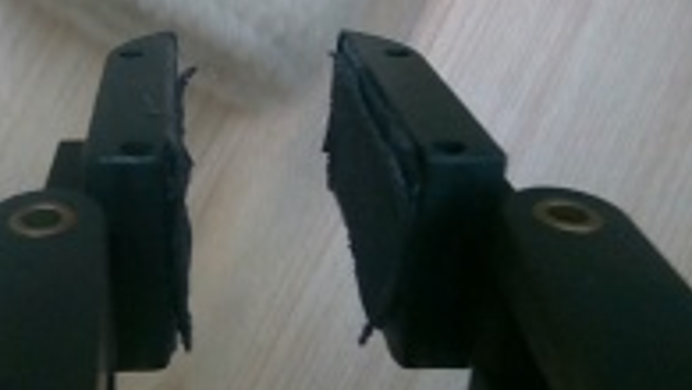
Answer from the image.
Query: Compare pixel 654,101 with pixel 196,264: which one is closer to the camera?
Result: Pixel 196,264.
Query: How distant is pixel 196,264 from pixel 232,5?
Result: 5.1 centimeters.
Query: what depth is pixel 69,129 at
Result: 14.6 centimeters.
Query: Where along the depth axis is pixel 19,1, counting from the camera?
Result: 14.5 centimeters.
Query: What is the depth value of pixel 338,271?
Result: 15.8 centimeters.
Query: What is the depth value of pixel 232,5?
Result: 13.5 centimeters.
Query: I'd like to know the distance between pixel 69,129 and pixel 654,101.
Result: 12.3 centimeters.
